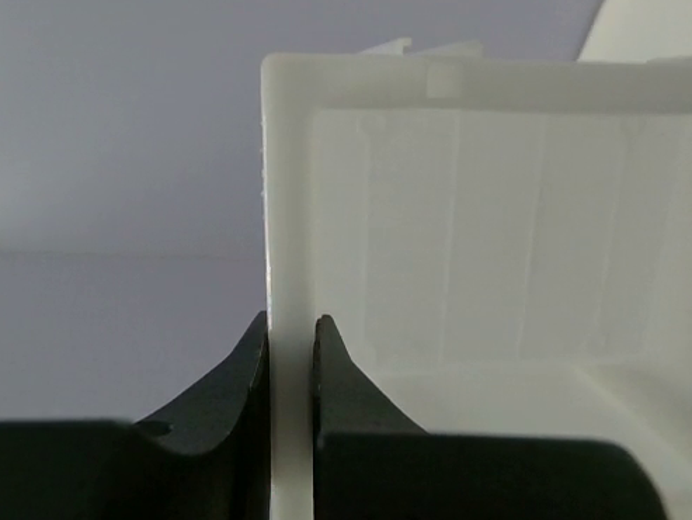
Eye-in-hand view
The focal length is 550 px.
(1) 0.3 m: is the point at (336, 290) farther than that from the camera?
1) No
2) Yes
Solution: 1
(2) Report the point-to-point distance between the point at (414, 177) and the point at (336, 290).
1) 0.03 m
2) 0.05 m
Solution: 2
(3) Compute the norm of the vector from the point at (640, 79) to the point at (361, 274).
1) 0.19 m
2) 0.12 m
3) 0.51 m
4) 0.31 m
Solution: 2
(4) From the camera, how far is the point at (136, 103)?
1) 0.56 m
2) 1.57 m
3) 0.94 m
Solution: 1
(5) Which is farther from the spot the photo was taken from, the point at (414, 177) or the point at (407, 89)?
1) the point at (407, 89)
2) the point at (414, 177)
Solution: 2
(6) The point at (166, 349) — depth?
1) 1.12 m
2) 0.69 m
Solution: 2
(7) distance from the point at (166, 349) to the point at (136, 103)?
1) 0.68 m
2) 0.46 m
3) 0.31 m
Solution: 3
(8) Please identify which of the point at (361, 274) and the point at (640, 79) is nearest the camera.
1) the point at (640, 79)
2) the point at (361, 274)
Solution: 1
